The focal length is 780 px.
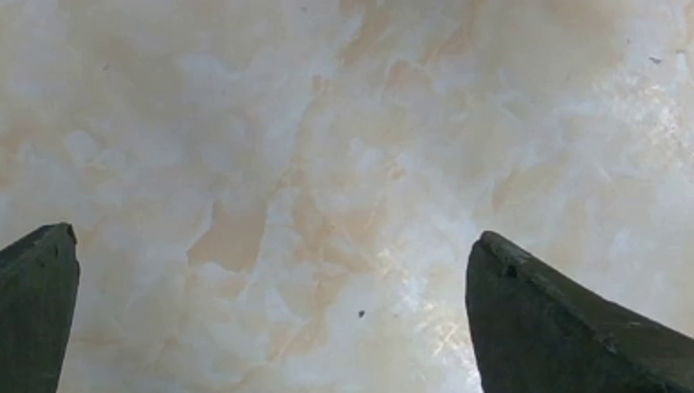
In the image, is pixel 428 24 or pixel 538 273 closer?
pixel 538 273

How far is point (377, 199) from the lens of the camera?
0.35 metres

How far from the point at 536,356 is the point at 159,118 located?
263 mm

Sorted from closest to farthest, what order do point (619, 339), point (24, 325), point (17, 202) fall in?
point (619, 339) < point (24, 325) < point (17, 202)

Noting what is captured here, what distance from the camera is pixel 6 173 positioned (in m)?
0.34

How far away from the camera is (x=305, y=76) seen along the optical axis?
0.35 m

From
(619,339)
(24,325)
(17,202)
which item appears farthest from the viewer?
(17,202)

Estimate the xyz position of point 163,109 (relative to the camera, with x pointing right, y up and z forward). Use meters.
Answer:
(-0.084, 0.040, 0.345)

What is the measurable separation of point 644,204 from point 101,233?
0.793 ft

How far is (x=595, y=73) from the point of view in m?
0.35

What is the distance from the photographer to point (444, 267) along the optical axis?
35.4cm

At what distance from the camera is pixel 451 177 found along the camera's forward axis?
0.35m

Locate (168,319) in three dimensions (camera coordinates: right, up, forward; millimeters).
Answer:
(-81, -55, 348)

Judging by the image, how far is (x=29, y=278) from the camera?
0.12m

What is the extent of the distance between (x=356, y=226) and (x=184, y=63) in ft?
0.35

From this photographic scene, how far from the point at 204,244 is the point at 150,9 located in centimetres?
10.9

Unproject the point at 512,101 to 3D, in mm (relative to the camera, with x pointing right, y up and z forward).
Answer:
(72, 42, 354)

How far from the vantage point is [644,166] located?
0.36 metres

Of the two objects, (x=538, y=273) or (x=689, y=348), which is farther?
(x=538, y=273)

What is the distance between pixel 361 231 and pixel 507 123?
0.08m

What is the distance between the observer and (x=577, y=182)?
1.169 feet

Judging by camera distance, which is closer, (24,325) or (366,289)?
(24,325)

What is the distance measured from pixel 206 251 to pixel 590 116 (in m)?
0.18
